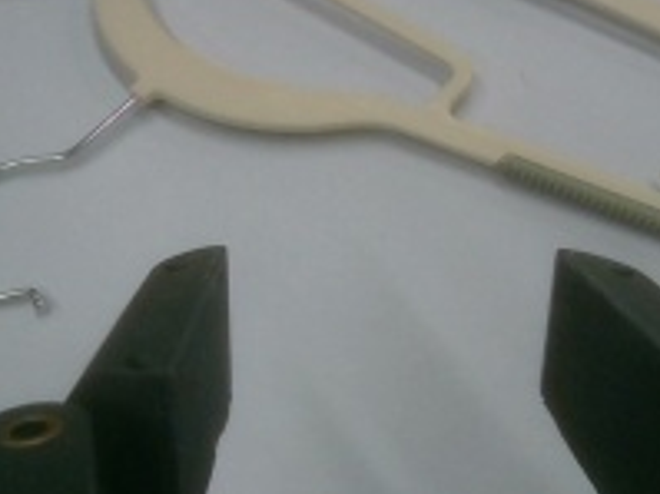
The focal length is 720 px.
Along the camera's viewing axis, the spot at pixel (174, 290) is 9 centimetres out.
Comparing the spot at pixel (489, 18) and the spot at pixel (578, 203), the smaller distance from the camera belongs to the spot at pixel (578, 203).
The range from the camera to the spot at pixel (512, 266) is 19 centimetres.
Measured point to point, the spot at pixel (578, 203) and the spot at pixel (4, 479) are 18 centimetres apart.
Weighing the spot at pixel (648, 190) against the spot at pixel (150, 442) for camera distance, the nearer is the spot at pixel (150, 442).
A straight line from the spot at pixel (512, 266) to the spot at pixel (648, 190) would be 5 centimetres long.
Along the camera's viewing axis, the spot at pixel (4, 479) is 6 centimetres out.
